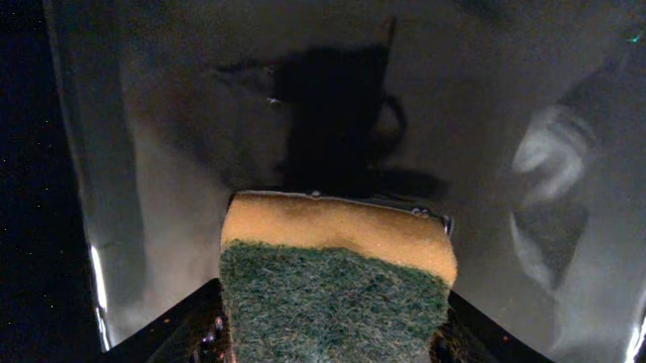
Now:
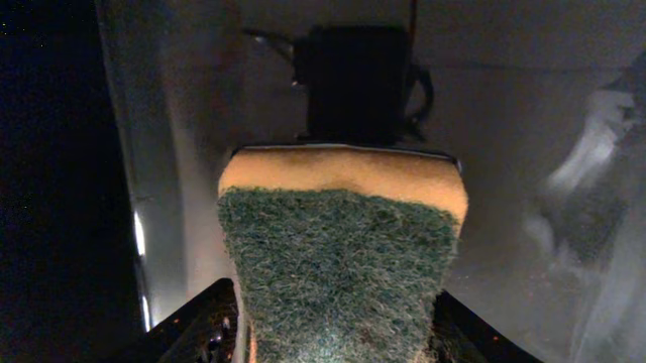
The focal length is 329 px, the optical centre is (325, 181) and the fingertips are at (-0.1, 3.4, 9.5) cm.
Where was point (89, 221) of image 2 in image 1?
[45, 275]
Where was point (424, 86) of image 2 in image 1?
[396, 112]
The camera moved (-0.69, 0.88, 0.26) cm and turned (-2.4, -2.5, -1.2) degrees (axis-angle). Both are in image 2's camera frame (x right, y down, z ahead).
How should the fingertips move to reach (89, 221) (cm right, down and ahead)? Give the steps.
Same point in image 1: (45, 275)
Lens distortion: small
Without the rotation = (45, 275) rotated by (2.4, 2.5, 1.2) degrees = (70, 252)
Parallax in y = 252 − 221 = 31 px
Pixels from centre = 252 − 181 = 71 px
Depth = (focal length × move down − pixels from centre × move ahead) / parallax = (329 × 0.88 − 71 × 0.26) / 31 = (289.52 − 18.46) / 31 = 271.06 / 31 = 8.7 cm
Right of the camera = (x − centre x) × depth / focal length = (89 − 325) × 8.7 / 329 = -6.2 cm
Down from the camera = (y − centre y) × depth / focal length = (221 − 181) × 8.7 / 329 = 1.1 cm
Offset = (right, down, depth) − fingertips = (-6.2, 1.1, 8.7) − (-0.1, 3.4, 9.5) = (-6.1, -2.3, -0.8) cm
If I closed now, would that point be between the fingertips? no
